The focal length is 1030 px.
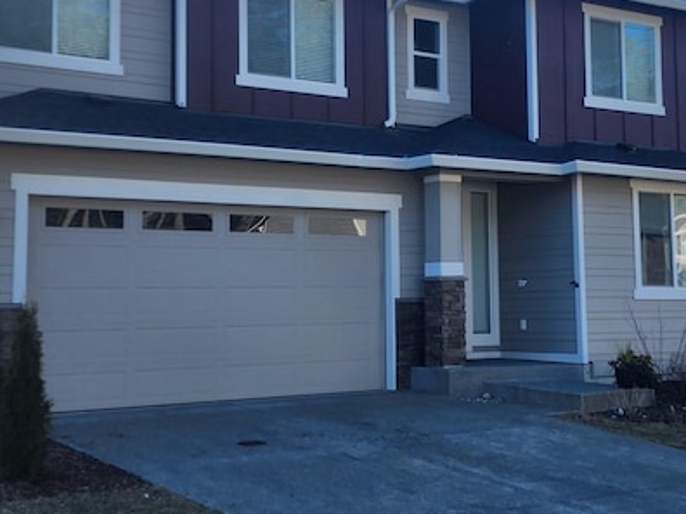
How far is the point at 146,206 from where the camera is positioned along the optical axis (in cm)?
1178

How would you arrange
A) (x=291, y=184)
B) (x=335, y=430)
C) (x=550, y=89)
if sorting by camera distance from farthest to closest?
(x=550, y=89) → (x=291, y=184) → (x=335, y=430)

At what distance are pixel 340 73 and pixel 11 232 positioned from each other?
5238 mm

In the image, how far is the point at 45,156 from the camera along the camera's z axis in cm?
1112

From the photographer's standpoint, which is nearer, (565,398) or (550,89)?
(565,398)

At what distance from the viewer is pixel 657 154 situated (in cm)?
1551

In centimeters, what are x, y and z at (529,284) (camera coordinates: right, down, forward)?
(266, 40, 1465)

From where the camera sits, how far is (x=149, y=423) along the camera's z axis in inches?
420

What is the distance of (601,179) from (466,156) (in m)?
2.26

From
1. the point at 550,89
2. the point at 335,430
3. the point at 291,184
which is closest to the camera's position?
the point at 335,430

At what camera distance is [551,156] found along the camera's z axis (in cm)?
1422

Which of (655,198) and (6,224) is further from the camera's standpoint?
(655,198)

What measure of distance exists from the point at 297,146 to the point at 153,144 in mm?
1908

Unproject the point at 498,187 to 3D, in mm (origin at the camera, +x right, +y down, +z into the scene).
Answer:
(2304, -1028, 15189)

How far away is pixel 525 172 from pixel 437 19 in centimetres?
341

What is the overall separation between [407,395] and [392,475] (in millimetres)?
4248

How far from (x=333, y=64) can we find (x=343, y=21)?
63 cm

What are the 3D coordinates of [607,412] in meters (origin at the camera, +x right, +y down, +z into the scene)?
(3.04, 1.79, 11.83)

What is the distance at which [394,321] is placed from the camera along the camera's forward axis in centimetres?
1335

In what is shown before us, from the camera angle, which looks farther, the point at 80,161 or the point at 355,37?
the point at 355,37

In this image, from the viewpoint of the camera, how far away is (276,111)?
1361 cm

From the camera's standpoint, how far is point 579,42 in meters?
15.3

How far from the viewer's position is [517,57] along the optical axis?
15.1 metres
